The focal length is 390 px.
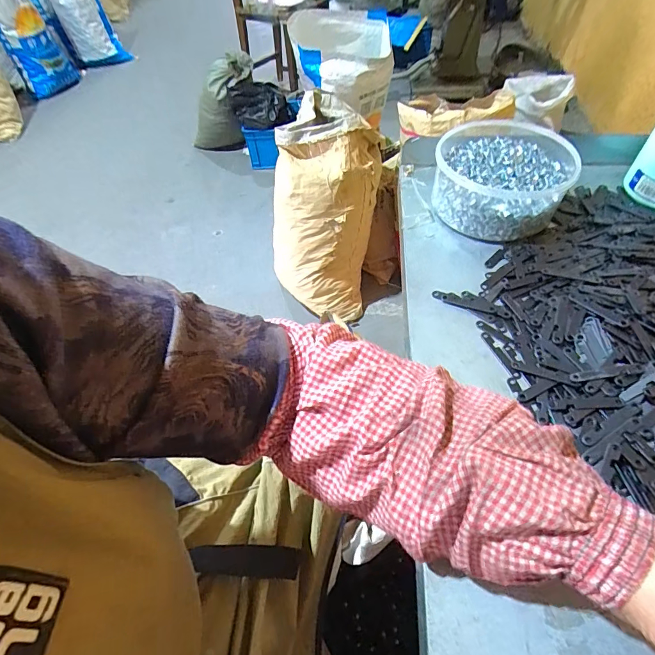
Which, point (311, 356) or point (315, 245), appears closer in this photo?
point (311, 356)

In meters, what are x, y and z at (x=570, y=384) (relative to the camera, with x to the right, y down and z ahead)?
(0.196, 0.046, 0.317)

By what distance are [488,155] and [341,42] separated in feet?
4.39

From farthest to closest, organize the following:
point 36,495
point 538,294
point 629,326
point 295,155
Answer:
point 295,155, point 538,294, point 629,326, point 36,495

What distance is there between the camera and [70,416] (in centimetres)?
17.9

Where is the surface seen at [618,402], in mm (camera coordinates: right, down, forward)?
(221, 57, 298)

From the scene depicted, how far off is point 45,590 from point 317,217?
3.619 feet

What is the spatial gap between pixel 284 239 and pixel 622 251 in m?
0.98

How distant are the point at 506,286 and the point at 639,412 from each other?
15.7 cm

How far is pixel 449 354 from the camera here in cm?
35.6

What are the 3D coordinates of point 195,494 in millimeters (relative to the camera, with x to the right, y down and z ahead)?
(-143, 182, 426)

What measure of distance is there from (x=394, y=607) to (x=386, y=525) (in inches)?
25.34

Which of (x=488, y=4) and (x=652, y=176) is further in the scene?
(x=488, y=4)

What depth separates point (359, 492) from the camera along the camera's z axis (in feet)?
0.83

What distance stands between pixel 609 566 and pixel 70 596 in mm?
251

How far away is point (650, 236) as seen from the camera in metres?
0.42

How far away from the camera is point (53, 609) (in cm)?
17.1

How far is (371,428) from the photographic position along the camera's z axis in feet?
0.80

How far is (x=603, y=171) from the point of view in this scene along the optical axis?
0.52 metres

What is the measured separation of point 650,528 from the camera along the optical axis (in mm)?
193

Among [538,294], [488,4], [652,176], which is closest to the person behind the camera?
[538,294]

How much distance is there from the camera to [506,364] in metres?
0.35
